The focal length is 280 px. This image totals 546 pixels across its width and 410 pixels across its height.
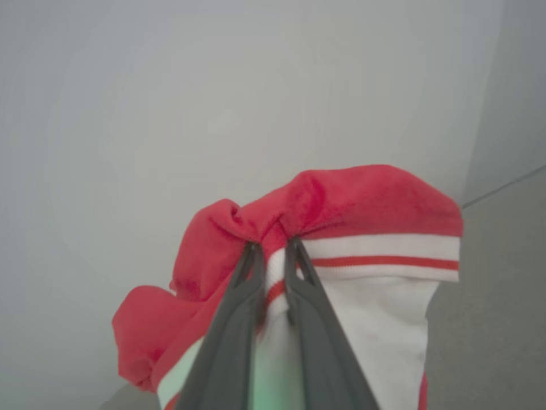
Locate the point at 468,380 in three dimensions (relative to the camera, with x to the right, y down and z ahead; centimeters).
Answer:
(25.3, 22.7, 35.1)

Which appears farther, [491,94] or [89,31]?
[491,94]

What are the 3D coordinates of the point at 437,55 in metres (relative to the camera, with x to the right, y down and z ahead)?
(0.279, -0.255, 0.456)

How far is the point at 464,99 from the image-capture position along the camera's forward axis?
0.534 meters

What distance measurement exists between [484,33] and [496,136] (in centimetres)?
27.0

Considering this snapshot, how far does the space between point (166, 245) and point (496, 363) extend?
515 mm

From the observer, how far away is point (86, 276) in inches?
18.48

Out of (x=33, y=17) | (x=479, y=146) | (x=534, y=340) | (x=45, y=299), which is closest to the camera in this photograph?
(x=33, y=17)

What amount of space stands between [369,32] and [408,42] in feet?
0.250

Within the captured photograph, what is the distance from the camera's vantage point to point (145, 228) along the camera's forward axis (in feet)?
1.493

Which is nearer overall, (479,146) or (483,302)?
(483,302)

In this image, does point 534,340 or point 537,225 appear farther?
point 537,225

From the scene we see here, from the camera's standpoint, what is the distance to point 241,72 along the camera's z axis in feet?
1.218

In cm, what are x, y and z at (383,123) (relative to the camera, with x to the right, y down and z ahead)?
(20.0, -14.7, 49.8)

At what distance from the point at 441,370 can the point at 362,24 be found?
48.9cm

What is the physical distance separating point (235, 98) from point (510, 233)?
544 mm

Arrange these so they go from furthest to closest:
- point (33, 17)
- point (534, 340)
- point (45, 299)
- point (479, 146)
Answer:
point (479, 146), point (45, 299), point (534, 340), point (33, 17)

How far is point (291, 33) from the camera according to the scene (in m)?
0.364

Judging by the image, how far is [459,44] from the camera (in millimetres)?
457

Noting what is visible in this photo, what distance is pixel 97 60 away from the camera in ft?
1.029

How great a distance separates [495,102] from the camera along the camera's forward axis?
56.8cm

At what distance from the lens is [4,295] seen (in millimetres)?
434

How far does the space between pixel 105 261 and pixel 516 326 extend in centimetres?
63.4
